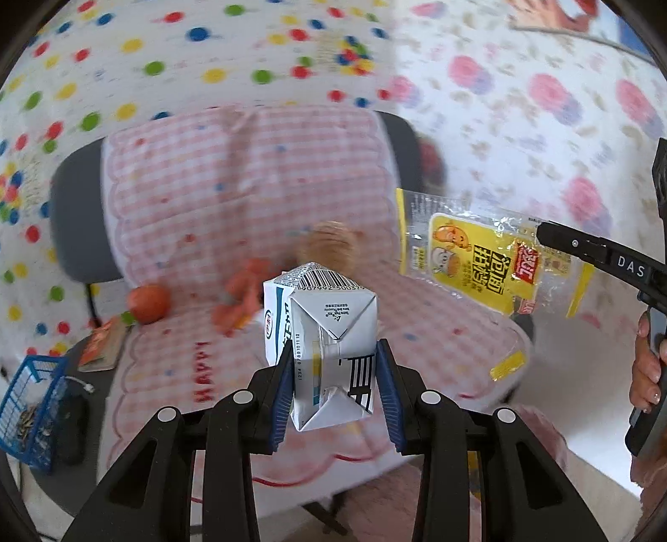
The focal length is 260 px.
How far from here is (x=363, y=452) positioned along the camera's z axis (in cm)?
19.8

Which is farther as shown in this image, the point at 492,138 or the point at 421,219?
the point at 492,138

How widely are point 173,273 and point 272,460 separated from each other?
1.198 feet

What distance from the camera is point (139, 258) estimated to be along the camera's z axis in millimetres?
365

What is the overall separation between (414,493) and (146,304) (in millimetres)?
488

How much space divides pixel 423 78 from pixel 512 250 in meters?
0.754

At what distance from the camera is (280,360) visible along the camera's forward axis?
9.7cm

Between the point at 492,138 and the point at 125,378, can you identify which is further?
the point at 492,138

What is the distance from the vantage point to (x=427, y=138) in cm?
70.1

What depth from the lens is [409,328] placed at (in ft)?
1.146

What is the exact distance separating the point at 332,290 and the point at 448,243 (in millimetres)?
172

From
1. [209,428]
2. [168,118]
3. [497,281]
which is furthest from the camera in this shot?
[168,118]

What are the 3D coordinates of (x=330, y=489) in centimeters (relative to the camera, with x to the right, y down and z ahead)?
(-0.3, 19.0, 16.8)

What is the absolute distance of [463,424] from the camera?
58mm

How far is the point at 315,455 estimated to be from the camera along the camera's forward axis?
18.7 cm

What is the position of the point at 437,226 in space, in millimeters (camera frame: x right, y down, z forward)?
(103, -45, 240)

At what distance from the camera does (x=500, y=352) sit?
0.947 ft

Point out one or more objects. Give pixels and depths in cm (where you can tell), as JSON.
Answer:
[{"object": "tan netted ball", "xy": [328, 245], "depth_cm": 39.1}, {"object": "wrapper", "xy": [480, 261], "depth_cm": 21.2}, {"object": "pink checked cover", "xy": [248, 173], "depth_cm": 41.1}, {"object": "blue basket", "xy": [29, 413]}, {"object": "orange fruit", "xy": [148, 303], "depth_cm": 35.6}]
